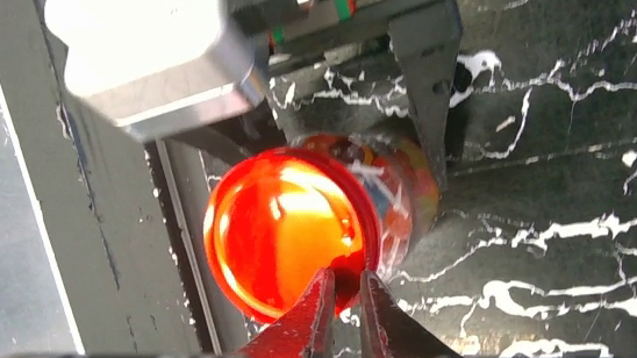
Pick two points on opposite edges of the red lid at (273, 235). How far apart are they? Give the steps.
Physical size ~ 6.6 cm
Edge pixels: (205, 247), (377, 218)
Size in pixels = sqrt((377 - 205)**2 + (247 - 218)**2) = 174 px
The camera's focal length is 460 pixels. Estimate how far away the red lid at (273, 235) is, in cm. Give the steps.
Depth = focal length * physical size / size in pixels = 460 * 6.6 / 174 = 17.4 cm
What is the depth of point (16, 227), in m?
0.383
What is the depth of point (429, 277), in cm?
28.1
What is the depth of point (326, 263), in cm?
16.0
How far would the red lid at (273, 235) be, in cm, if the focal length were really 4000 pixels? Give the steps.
Depth = focal length * physical size / size in pixels = 4000 * 6.6 / 174 = 151.7 cm
